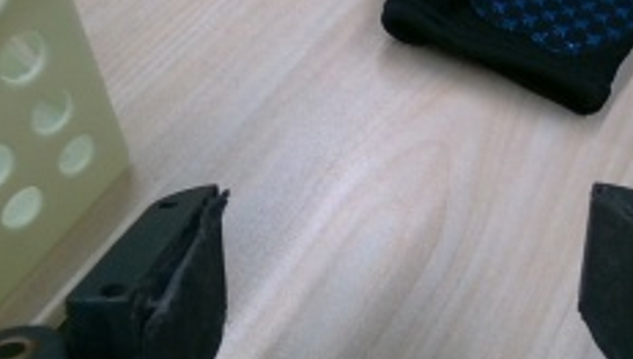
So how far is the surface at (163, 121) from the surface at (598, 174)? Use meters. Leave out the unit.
0.118

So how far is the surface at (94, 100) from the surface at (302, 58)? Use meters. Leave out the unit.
0.067

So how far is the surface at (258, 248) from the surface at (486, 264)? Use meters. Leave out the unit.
0.055

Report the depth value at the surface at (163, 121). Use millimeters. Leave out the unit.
162

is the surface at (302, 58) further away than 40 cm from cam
Nope.

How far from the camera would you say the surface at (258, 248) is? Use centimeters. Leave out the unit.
14.4

